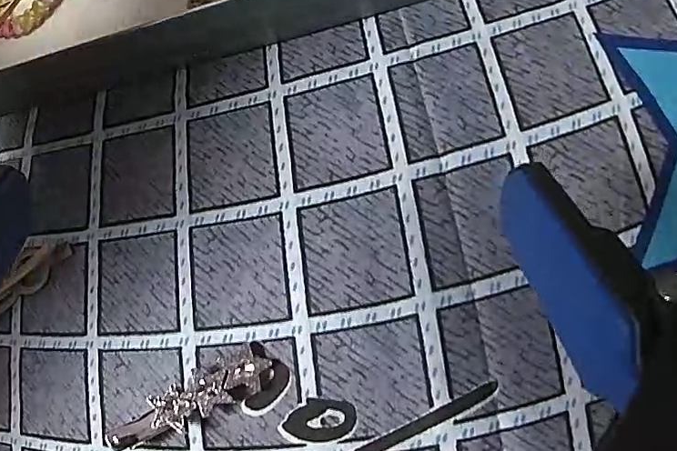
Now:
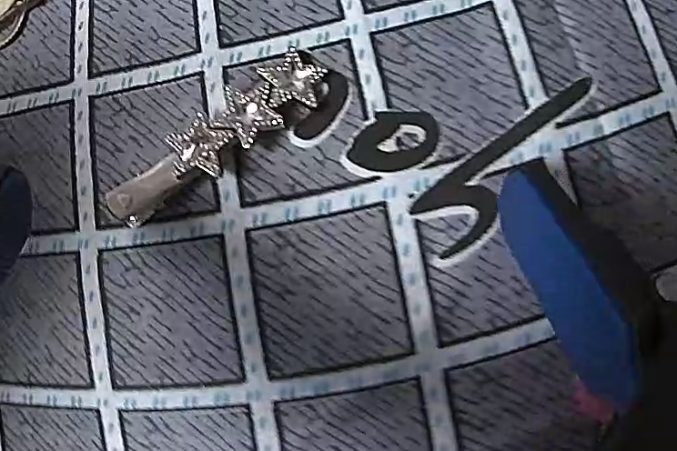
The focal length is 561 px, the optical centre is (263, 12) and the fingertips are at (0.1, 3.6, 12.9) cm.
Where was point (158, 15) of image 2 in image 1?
[150, 293]
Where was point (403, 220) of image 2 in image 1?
out of view
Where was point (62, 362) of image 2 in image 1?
out of view
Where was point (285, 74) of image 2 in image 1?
[238, 365]
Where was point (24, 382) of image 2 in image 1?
out of view
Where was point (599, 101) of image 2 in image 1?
[499, 402]
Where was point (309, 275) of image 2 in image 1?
out of view
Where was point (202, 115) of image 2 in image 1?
[178, 383]
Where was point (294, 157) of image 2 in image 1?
[244, 421]
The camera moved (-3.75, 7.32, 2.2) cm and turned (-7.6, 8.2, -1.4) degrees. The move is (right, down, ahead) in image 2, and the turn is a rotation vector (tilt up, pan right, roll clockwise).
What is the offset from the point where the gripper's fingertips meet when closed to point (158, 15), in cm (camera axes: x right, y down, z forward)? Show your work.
Match in image 1: (150, 293)
Lens distortion: too large to triangulate
Depth by eye ≈ 15.8 cm
Right of the camera = (x − centre x) × depth / focal length = (158 − 263) × 15.8 / 561 = -3.0 cm
Down from the camera = (y − centre y) × depth / focal length = (15 − 12) × 15.8 / 561 = 0.1 cm
Offset = (right, down, depth) − fingertips = (-3.0, 0.1, 15.8) − (0.1, 3.6, 12.9) = (-3.1, -3.5, 2.9) cm
Between the fingers? no
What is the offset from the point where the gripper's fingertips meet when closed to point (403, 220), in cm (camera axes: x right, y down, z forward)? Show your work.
Match in image 1: out of view, so can't triangulate
Depth by eye ≈ 11.9 cm
Right of the camera ≈ 3.2 cm
Down from the camera ≈ 4.8 cm
Offset = (right, down, depth) − fingertips = (3.2, 4.8, 11.9) − (0.1, 3.6, 12.9) = (3.1, 1.2, -1.0) cm
Between the fingers? maybe
